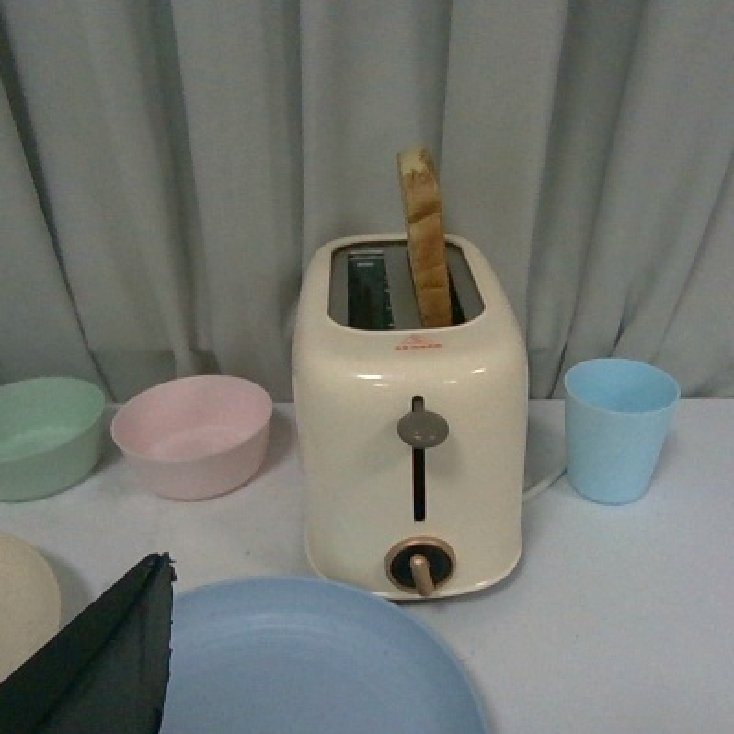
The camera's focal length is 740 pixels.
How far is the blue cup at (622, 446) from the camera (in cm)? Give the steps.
Physical span ≈ 10.1 cm
Edge pixels: (622, 359), (622, 503)
Span in the image = 503 - 359 = 144 px
Distance from the camera = focal length * physical span / span in the image = 740 * 10.1 / 144 = 51.9 cm
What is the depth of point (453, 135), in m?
0.49
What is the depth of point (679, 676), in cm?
39.0
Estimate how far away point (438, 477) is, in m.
0.38
